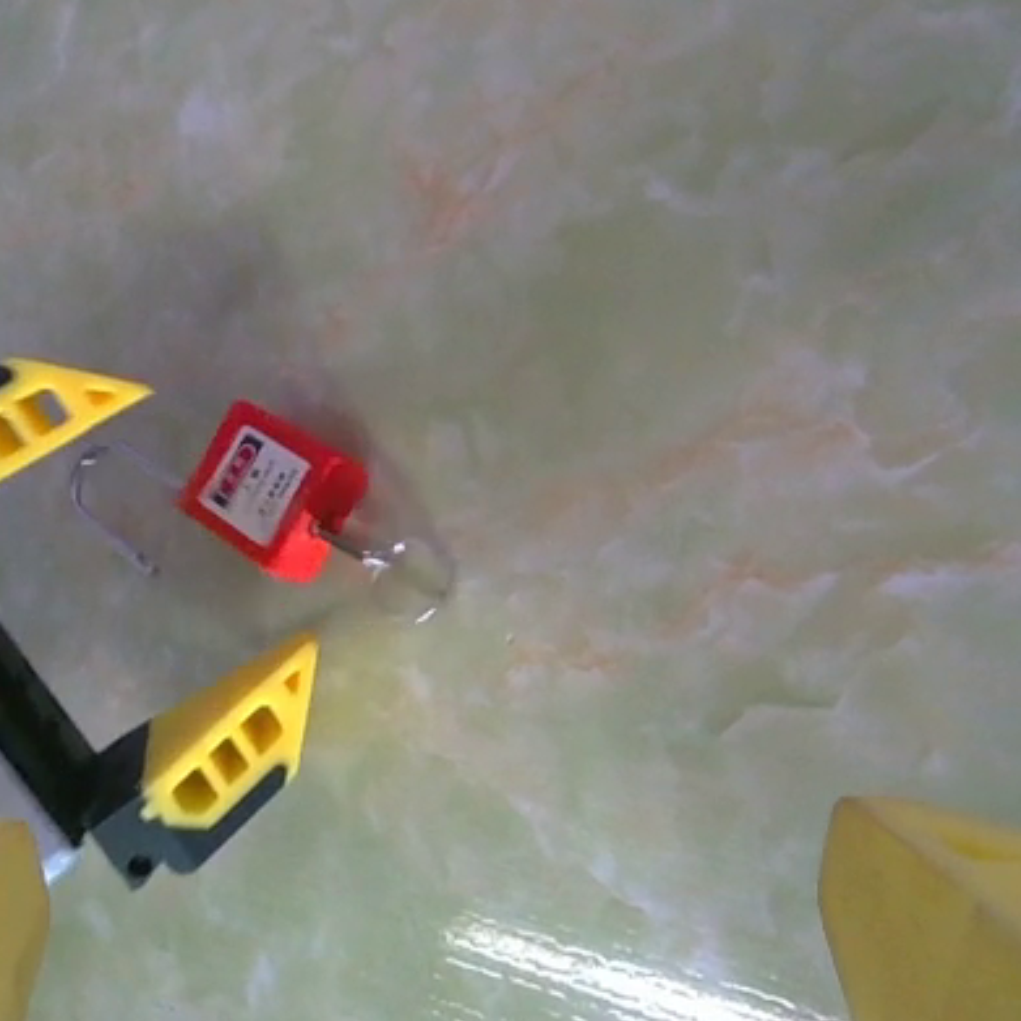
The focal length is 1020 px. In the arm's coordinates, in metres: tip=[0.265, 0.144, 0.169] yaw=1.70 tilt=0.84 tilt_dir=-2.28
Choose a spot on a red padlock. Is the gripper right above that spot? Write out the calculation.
Red padlock: at (270, 492)
Where the gripper would land: (871, 709)
Offset right in the picture ≈ -0.150 m
Offset up in the picture ≈ 0.059 m
Picture right, in the arm's axes = (cos(yaw), sin(yaw)) = (cos(1.70), sin(1.70)) = (-0.129, 0.992)
Picture up, in the arm's axes = (-sin(yaw), cos(yaw)) = (-0.992, -0.129)
Move = offset right × picture right + offset up × picture up = -0.150 × (-0.129, 0.992) + 0.059 × (-0.992, -0.129) = (-0.039, -0.156) m
Goal = tip + move = (0.265, 0.144) + (-0.039, -0.156) = (0.226, -0.012) m
Distance to move = √((-0.039)² + (-0.156)²) = 0.161 m
Lined up (within 0.02 m)? 0.161 ≥ 0.02, so no
